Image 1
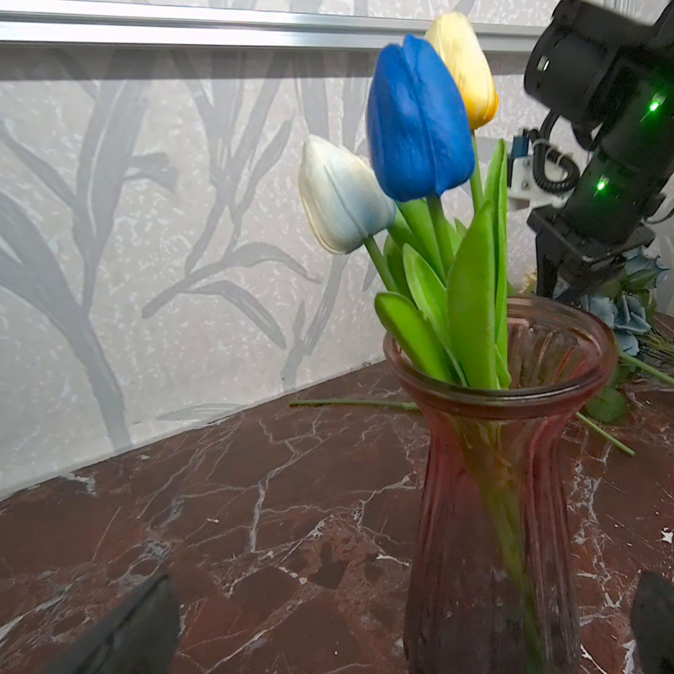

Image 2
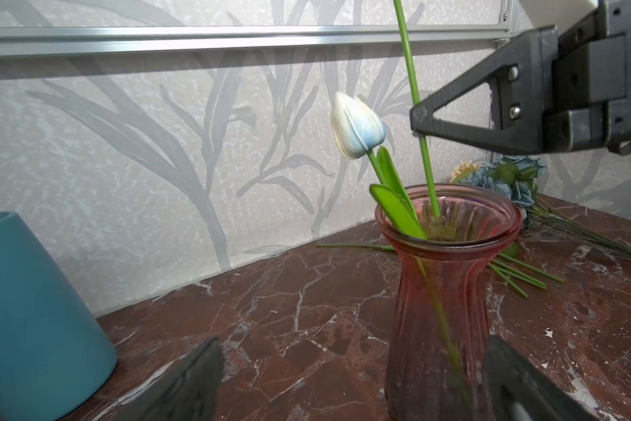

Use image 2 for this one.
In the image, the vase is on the right.
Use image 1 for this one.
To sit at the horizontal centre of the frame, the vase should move left.
